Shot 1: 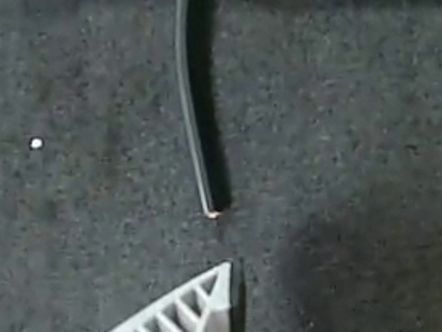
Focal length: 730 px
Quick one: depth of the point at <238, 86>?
14 cm.
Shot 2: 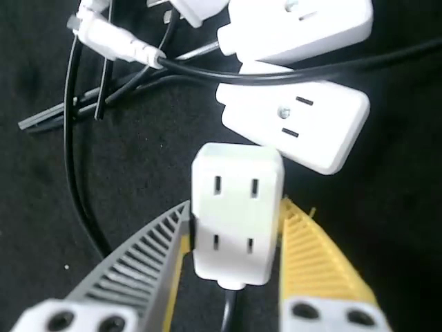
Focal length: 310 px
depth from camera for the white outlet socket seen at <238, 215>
11 cm.
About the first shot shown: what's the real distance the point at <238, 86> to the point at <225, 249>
3 cm.
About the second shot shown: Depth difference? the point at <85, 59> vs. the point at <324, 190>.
5 cm.
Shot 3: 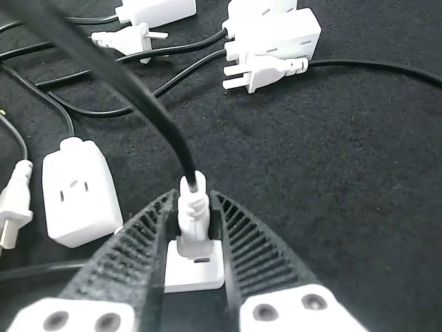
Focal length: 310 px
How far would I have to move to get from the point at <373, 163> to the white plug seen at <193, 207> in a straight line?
11 cm.
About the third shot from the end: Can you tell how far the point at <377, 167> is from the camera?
13 cm.
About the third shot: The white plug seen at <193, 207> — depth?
11 cm.
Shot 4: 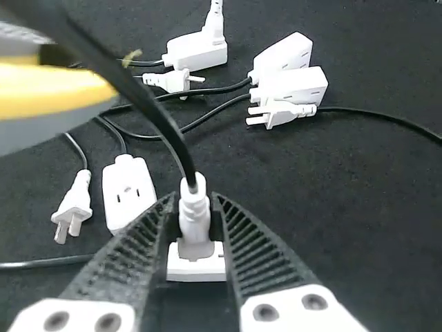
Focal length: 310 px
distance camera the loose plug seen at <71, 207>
19 cm.
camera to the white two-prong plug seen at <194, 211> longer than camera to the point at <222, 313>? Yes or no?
No.
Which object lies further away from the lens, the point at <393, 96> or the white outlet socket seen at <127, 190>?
The point at <393, 96>.
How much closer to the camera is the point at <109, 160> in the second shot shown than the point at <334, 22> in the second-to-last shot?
5 cm.
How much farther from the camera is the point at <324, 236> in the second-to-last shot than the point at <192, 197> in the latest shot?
5 cm.
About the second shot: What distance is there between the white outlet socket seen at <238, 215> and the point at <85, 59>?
13 cm.
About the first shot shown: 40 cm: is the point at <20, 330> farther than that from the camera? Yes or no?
No.
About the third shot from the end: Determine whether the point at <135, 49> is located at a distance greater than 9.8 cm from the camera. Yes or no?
Yes.
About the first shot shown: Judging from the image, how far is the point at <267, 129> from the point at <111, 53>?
4 cm.
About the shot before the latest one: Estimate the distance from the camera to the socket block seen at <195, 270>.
14 cm.
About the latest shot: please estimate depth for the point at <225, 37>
31 cm.
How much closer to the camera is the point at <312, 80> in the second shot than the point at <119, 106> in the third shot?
8 cm.
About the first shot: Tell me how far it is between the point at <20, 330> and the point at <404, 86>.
9 cm.
